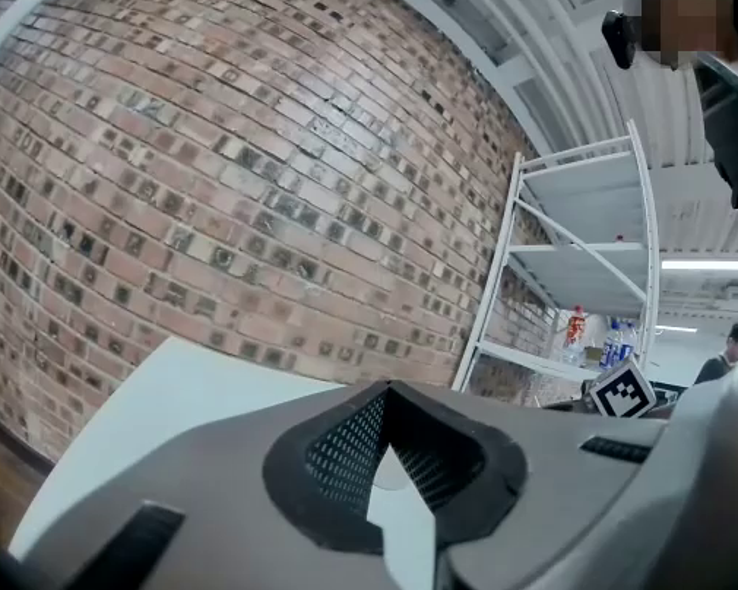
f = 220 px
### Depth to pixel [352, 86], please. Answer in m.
0.515 meters

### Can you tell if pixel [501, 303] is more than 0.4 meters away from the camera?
yes

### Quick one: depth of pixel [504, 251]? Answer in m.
0.829 meters

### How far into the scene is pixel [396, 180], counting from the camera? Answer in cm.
63.3 centimeters

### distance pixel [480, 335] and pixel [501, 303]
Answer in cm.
27.9 centimeters

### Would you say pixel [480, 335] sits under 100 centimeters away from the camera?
yes

